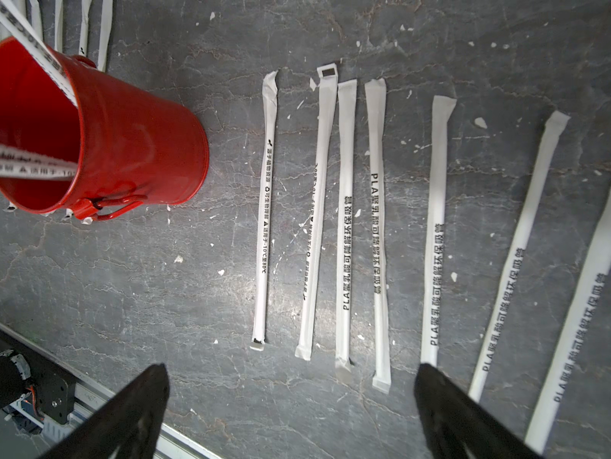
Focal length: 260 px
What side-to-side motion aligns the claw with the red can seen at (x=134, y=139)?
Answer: 10.8 centimeters to the left
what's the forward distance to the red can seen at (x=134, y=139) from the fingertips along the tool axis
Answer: 11.4 centimeters
